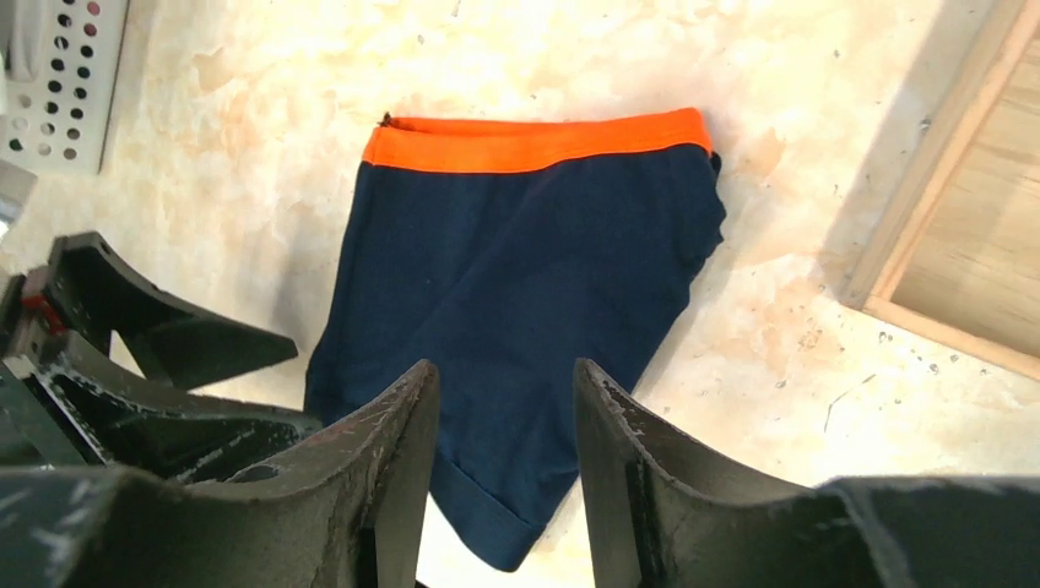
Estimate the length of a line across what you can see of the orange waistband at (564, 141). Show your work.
Physical span ≈ 17.0 cm
Edges: (366, 148), (707, 136)
Span in the image = √((707 - 366)² + (148 - 136)²) = 341 px
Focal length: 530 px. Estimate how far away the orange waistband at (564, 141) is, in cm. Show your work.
Distance from the camera = focal length · physical span / span in the image = 530 · 17.0 / 341 = 26.4 cm
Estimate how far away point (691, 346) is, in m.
0.242
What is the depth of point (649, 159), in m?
0.234
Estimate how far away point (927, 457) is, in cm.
20.8
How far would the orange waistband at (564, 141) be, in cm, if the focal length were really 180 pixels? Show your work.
Distance from the camera = focal length · physical span / span in the image = 180 · 17.0 / 341 = 9.0 cm
